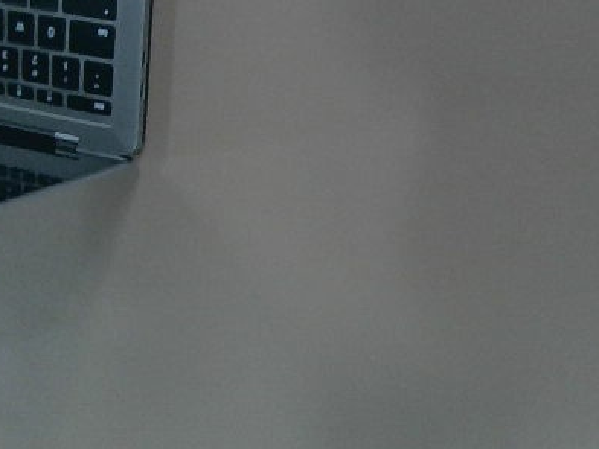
the spot at pixel (433, 198) distance to camera (cm): 31
distant one of the spot at pixel (563, 206), the spot at pixel (195, 448): spot at pixel (195, 448)
the spot at pixel (150, 356) depth (cm): 40
dist the spot at pixel (433, 198) to the spot at pixel (195, 448) (cm): 20
the spot at pixel (177, 448) camera distance (cm): 40
the spot at pixel (563, 206) ↔ the spot at pixel (406, 388) distance (cm): 12
the spot at pixel (406, 388) range from camera (cm): 34
the spot at pixel (598, 127) distance to camera (cm): 27
